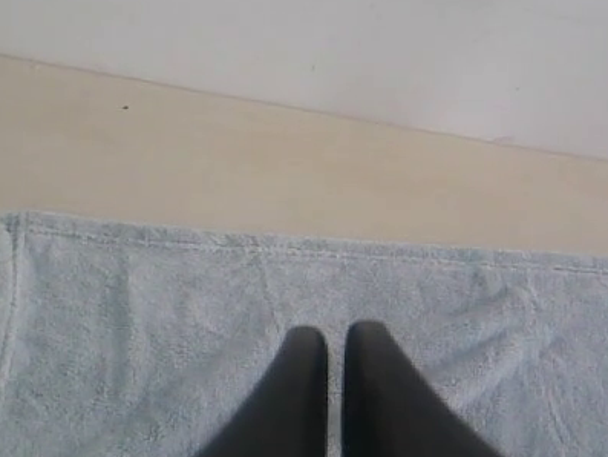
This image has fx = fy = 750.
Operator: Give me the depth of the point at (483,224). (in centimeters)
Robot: Looks like 66.9 cm.
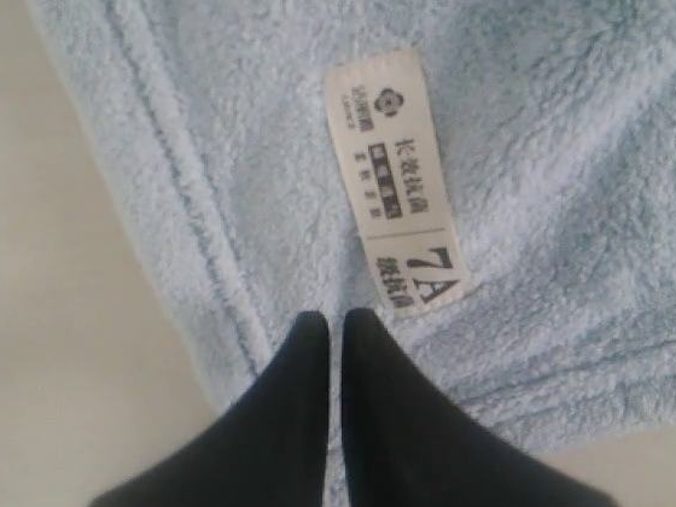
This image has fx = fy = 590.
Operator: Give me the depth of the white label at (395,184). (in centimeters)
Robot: Looks like 12.5 cm.
